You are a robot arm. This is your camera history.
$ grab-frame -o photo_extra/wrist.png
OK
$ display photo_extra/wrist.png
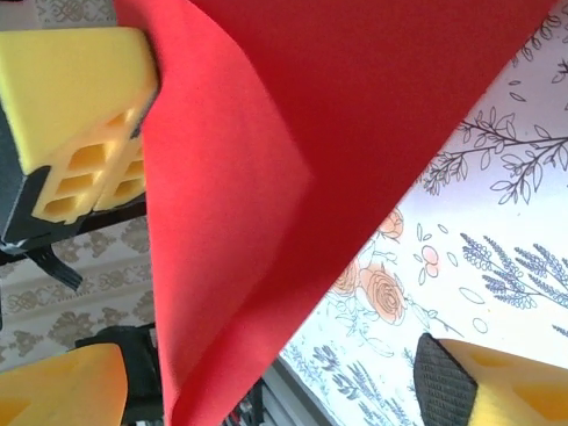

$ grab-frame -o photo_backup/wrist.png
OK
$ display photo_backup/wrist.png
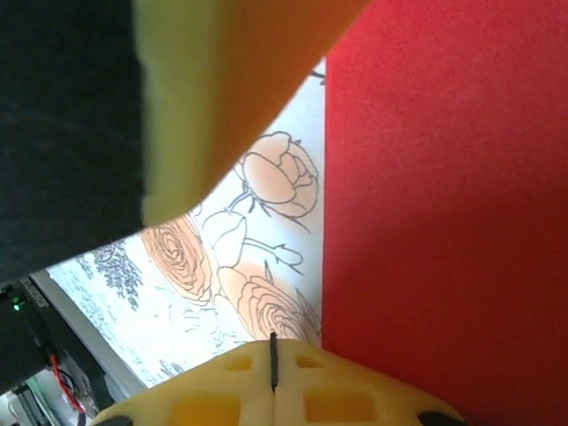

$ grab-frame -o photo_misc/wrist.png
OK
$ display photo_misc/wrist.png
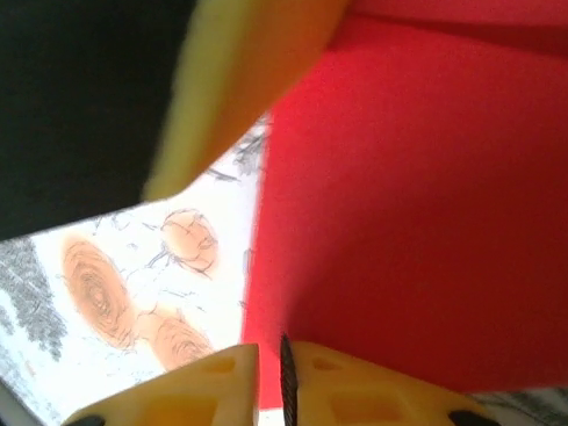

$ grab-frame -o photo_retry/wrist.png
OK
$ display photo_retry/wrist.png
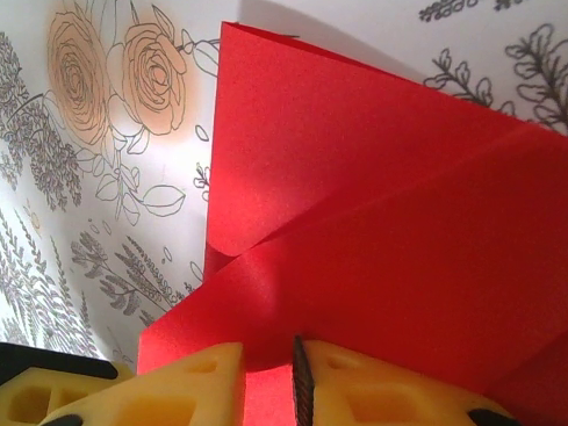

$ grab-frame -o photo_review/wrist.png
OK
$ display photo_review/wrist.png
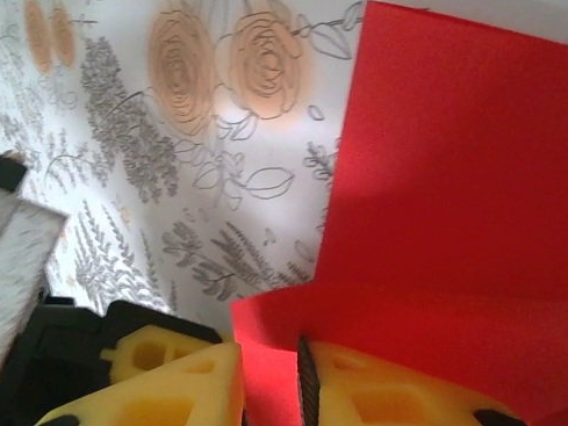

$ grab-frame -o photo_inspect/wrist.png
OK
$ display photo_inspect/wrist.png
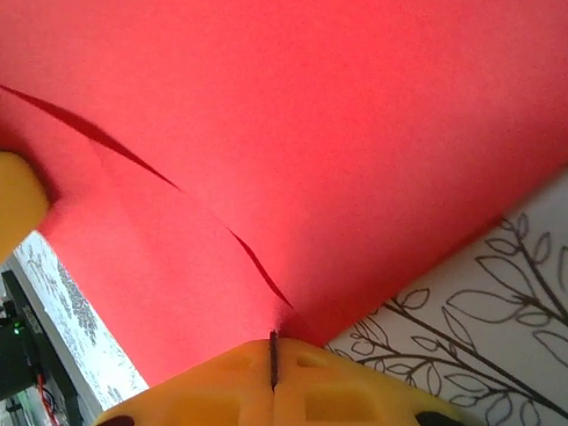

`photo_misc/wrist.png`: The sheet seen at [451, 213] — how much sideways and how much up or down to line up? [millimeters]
right by 26 millimeters / up by 40 millimeters
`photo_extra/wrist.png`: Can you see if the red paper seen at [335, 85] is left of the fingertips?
no
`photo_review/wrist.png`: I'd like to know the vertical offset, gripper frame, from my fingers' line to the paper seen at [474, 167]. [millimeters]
up by 45 millimeters
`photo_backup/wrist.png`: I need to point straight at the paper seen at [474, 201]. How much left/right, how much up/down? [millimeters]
right by 23 millimeters / up by 48 millimeters
